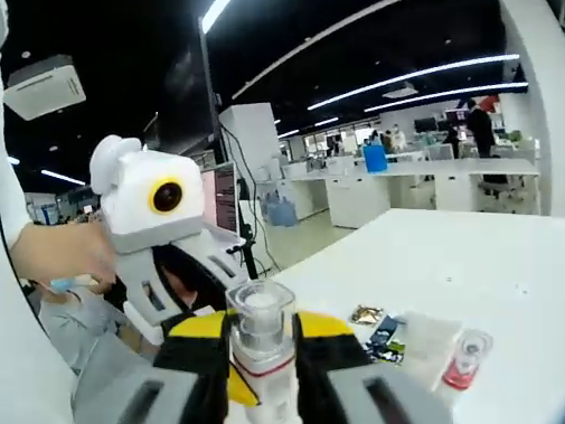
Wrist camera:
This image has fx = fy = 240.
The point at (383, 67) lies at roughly 3427 millimeters from the camera.
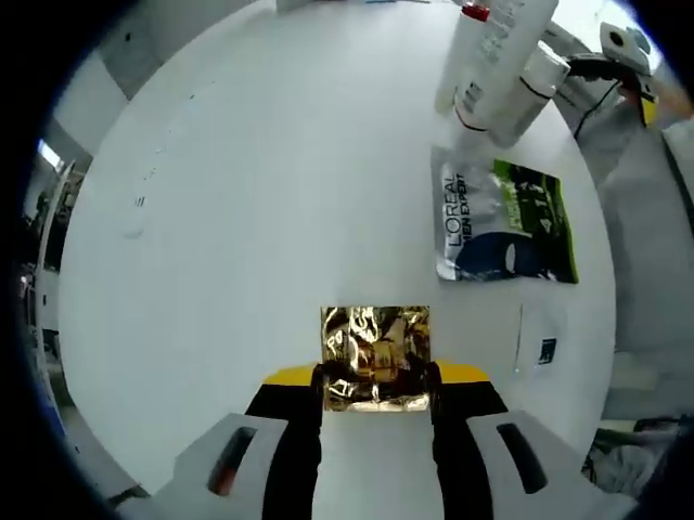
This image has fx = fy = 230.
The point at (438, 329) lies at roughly 148 millimeters from the camera.
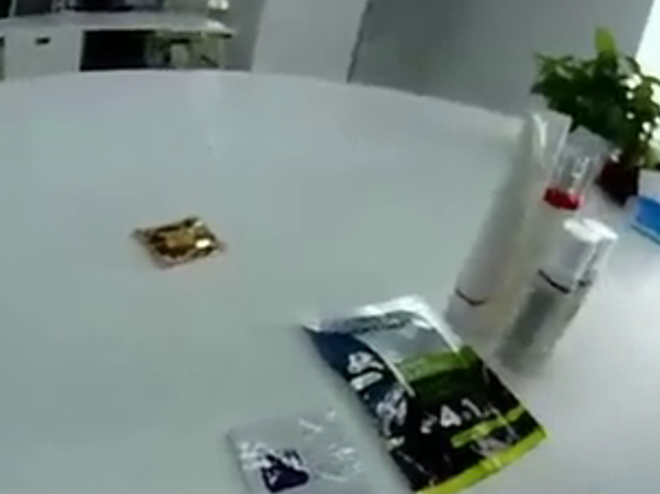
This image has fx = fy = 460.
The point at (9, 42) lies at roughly 1630 millimeters from the camera.
